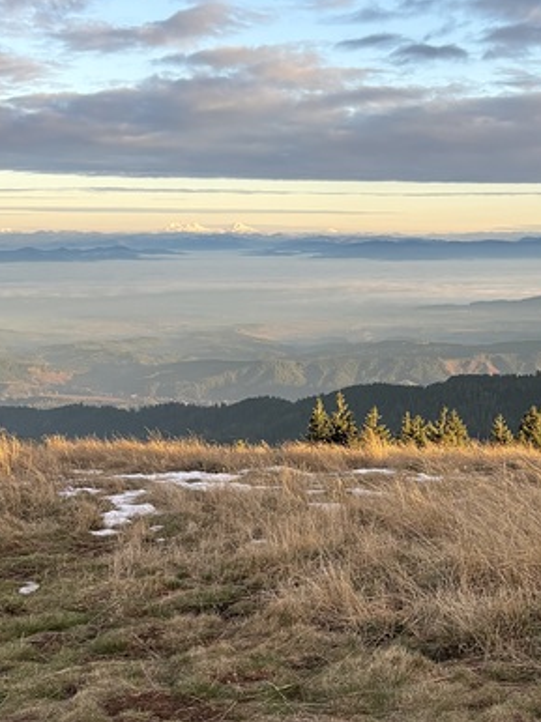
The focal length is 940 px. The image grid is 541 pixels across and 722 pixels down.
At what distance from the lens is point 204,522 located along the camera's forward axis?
35.6 ft

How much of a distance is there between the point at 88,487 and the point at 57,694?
6658 mm

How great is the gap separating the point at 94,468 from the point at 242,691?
351 inches

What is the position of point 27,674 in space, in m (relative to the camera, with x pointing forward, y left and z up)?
(7.00, 1.75, -2.33)

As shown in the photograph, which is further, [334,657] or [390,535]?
[390,535]

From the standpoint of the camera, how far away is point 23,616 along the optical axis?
832 centimetres

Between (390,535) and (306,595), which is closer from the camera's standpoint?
(306,595)

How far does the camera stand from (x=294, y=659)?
699 cm

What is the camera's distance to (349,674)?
654 cm

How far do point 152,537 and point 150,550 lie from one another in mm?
712

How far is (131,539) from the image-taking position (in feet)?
34.0

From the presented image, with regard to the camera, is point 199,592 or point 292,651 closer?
point 292,651

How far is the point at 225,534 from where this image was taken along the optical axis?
10197 millimetres

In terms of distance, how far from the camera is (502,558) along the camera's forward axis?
8.02 meters

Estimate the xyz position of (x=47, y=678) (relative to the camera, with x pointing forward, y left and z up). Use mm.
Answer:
(6847, 1574, -2309)

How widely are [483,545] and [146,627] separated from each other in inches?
122

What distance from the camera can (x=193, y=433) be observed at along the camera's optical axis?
19045mm

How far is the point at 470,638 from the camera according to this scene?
700 cm

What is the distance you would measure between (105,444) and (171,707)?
11.9m

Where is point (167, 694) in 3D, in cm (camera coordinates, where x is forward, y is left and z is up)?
(646, 70, -233)

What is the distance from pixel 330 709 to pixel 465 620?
4.91ft
